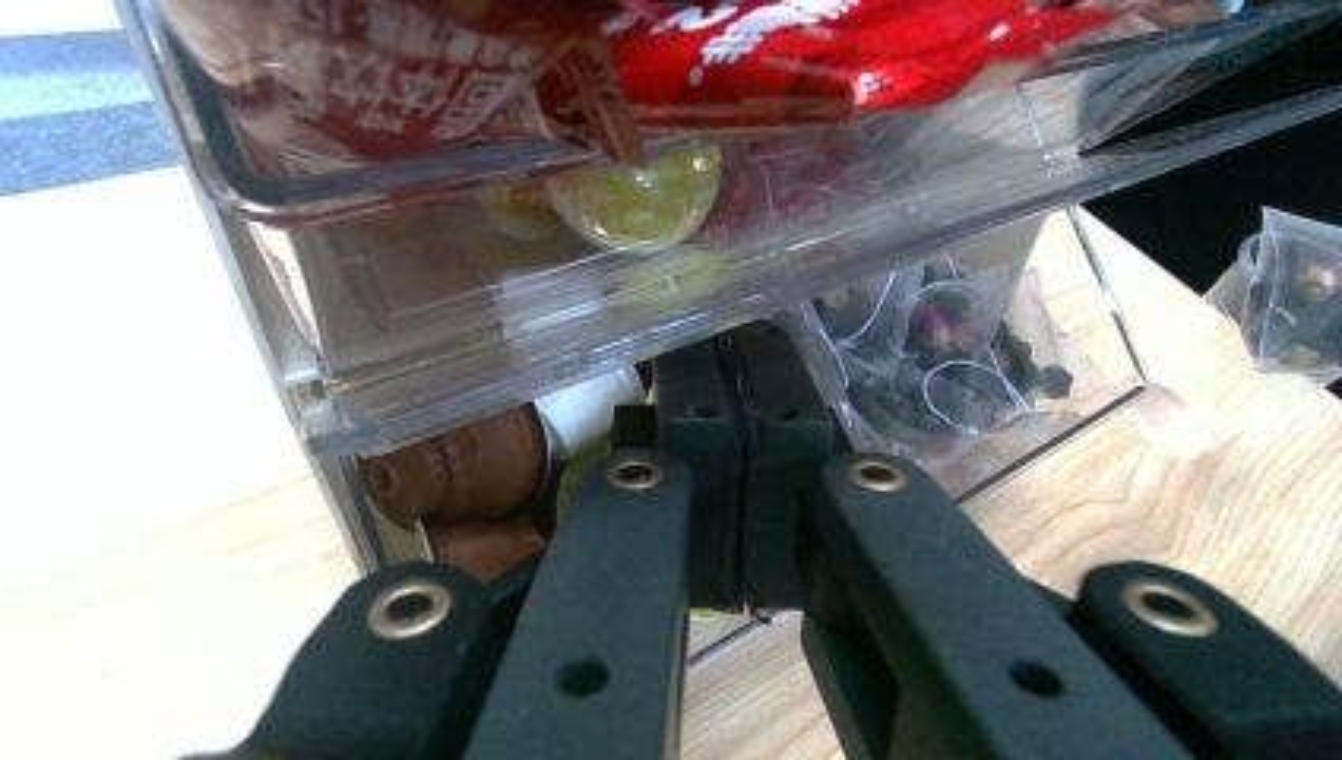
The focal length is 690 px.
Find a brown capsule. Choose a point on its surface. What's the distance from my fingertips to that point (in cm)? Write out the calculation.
Where the fingertips would meet: at (732, 392), depth ≈ 11.2 cm
Brown capsule: at (463, 476), depth ≈ 17.4 cm
Forward = object depth − fingertip depth = 17.4 − 11.2 = 6.2 cm
Right of the fingertips ≈ -6.2 cm
Down from the fingertips ≈ 2.2 cm
Distance = √(forward² + right² + down²) = √(6.2² + (-6.2)² + 2.2²) = 9.0 cm
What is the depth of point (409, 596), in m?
0.062
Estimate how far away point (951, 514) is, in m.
0.071
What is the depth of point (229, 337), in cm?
28.5
